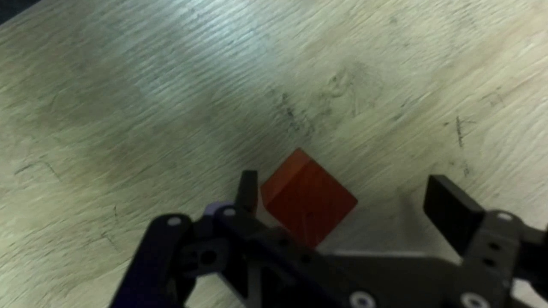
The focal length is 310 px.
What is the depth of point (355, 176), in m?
0.214
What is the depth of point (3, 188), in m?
0.190
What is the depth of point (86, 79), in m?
0.184
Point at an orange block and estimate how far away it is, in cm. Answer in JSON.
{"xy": [307, 199], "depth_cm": 17.1}
